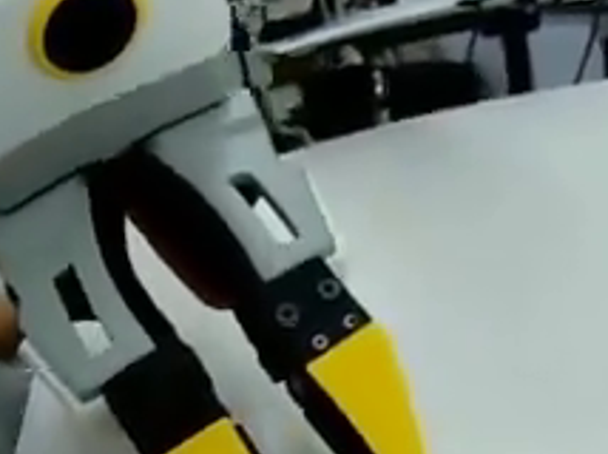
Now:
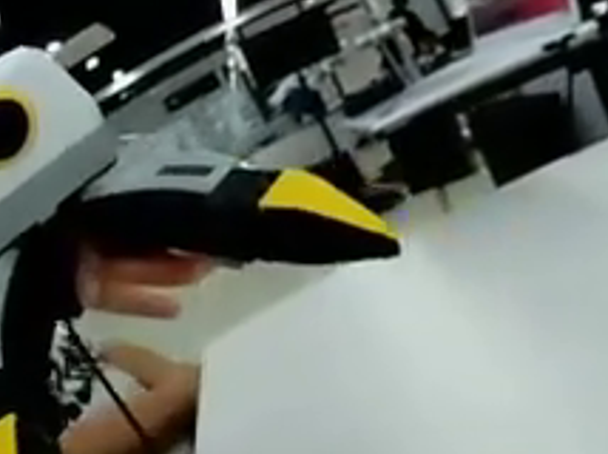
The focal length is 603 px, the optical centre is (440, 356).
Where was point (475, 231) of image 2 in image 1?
[354, 157]
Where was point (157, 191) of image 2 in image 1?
moved
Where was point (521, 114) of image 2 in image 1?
[434, 75]
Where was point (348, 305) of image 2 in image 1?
hidden
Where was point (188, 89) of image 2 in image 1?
hidden
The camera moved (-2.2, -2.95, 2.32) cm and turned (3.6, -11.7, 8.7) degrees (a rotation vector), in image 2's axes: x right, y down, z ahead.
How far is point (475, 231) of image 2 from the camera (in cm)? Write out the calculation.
Match in image 1: (354, 157)
Lens distortion: too large to triangulate
Depth by eye ~ 45.9 cm
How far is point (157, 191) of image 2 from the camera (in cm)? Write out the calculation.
Match in image 1: it moved, so can't triangulate
Depth by eye ~ 18.8 cm
